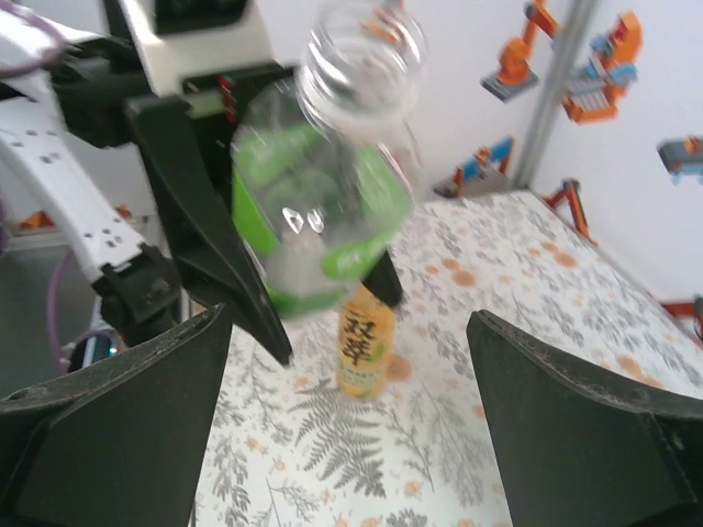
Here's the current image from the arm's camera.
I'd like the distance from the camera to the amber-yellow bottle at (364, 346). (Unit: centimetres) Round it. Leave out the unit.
45
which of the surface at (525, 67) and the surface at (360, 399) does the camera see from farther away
surface at (525, 67)
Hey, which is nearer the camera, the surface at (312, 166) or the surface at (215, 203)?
surface at (312, 166)
